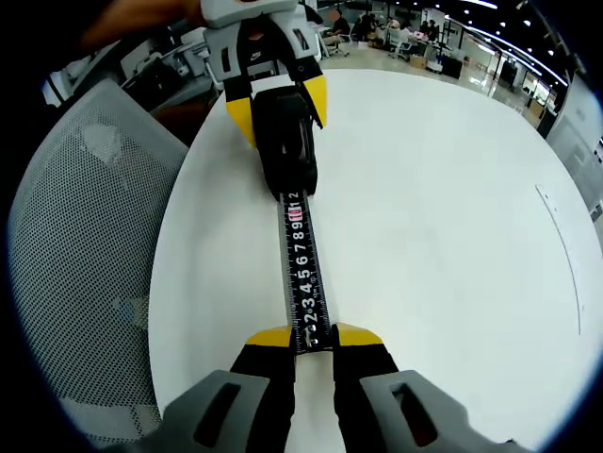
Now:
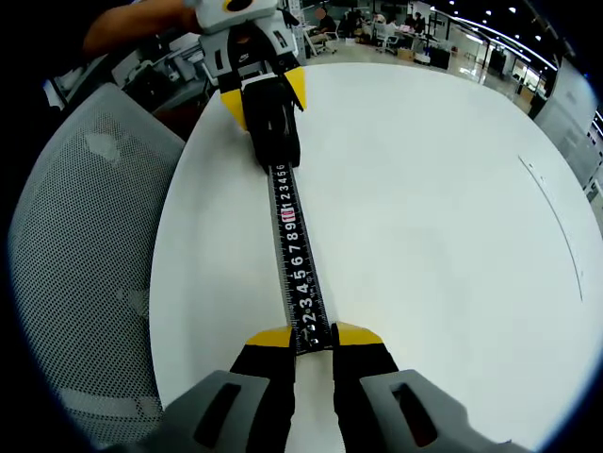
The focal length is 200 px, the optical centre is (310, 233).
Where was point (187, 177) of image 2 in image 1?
[188, 189]
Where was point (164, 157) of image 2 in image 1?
[165, 163]
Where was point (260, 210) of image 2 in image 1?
[268, 238]
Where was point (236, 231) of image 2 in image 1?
[240, 259]
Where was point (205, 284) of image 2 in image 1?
[208, 315]
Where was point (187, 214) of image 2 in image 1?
[187, 233]
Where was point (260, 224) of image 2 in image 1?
[267, 253]
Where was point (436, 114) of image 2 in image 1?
[454, 132]
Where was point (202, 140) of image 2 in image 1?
[205, 148]
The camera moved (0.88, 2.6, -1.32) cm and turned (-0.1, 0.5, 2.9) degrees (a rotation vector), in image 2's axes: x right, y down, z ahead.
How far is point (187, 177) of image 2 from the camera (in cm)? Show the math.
Same point in image 1: (188, 189)
Lens distortion: too large to triangulate
Depth by eye ~ 21.8 cm
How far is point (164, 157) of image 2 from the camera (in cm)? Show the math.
Same point in image 1: (165, 163)
Lens distortion: too large to triangulate
Depth by eye ~ 23.9 cm
